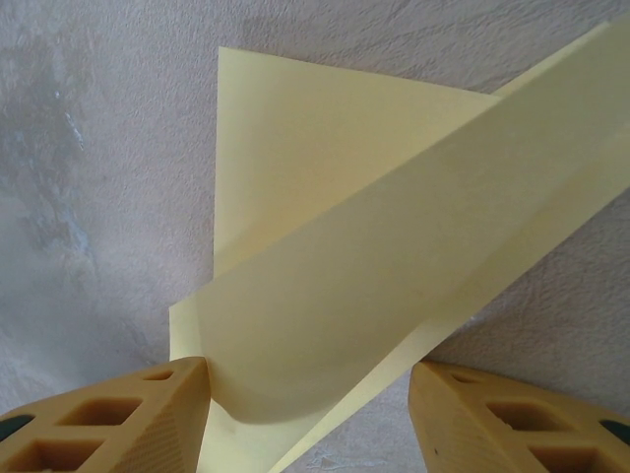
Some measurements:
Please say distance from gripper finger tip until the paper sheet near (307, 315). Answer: 0.6 in
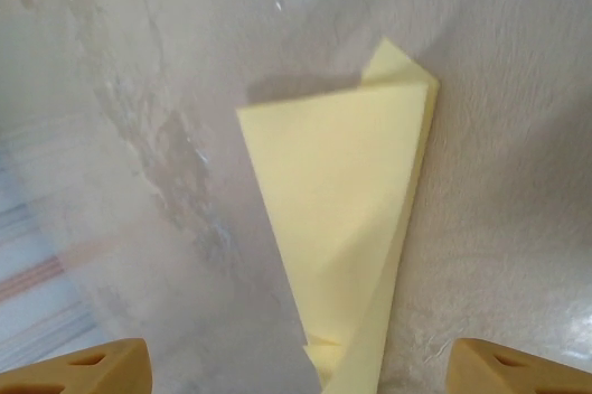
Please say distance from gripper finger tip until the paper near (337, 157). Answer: 2.7 in
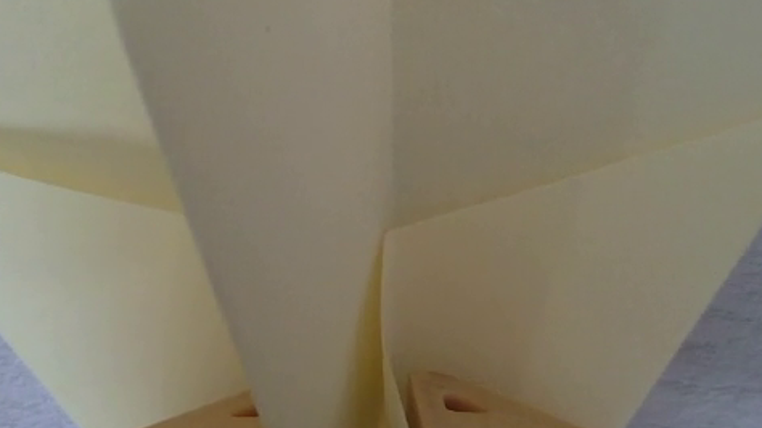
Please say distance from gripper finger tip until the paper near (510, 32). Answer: 2.3 in
